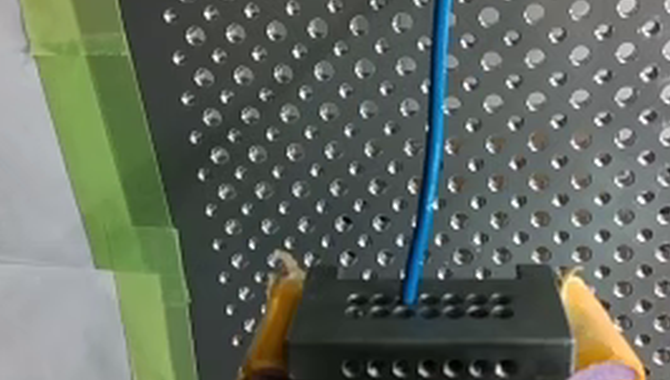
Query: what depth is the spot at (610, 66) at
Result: 33.2 cm
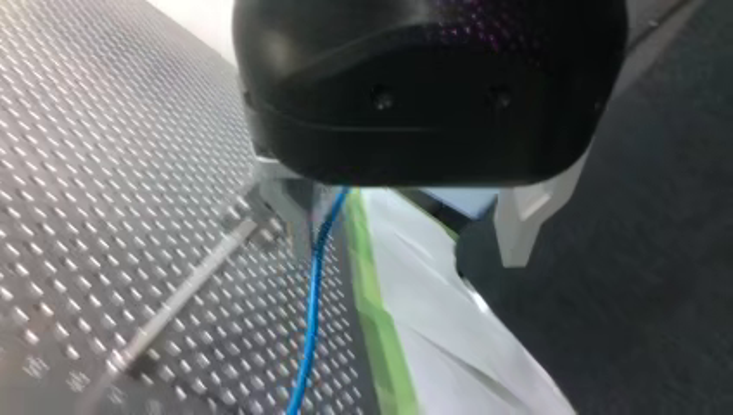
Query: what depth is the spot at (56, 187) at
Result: 34.2 cm
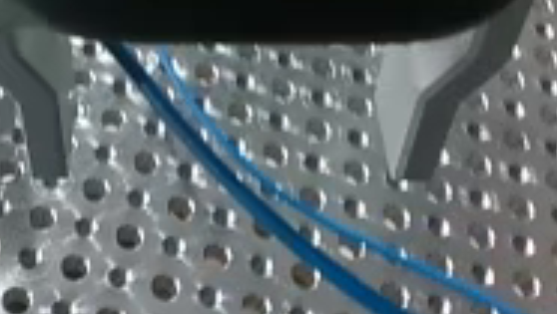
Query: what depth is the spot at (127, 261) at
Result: 28.0 cm
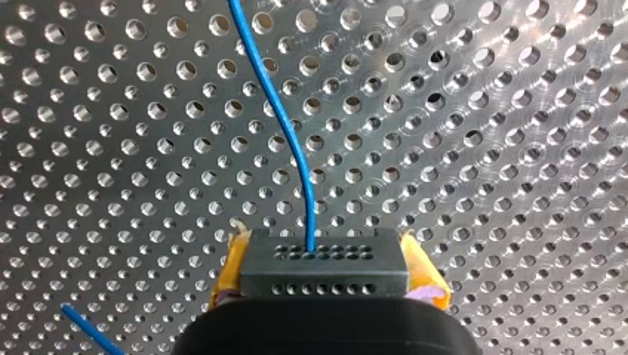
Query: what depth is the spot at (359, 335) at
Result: 7.6 cm
